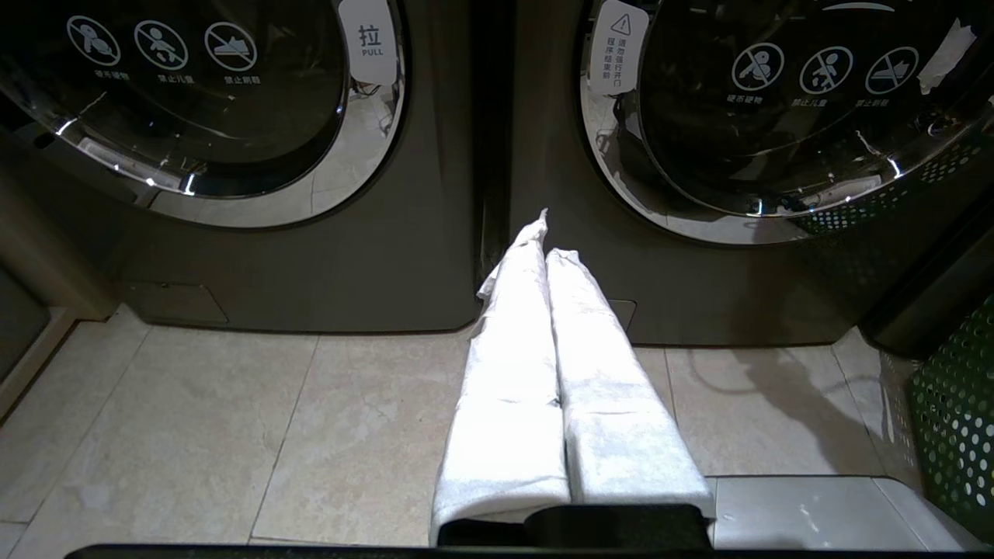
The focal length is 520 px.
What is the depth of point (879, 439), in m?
0.880
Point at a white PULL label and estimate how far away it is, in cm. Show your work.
Location: (606, 63)
Edge pixels: (591, 43), (639, 53)
Size in the image = sqrt((639 - 591)^2 + (53 - 43)^2) = 49 px
Physical size: about 5.4 cm
Distance from the camera = focal length * physical size / size in the image = 520 * 5.4 / 49 = 57.3 cm
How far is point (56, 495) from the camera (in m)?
0.811
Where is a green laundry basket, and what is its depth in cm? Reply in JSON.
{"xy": [954, 379], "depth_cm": 81.5}
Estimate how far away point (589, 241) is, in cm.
78.4
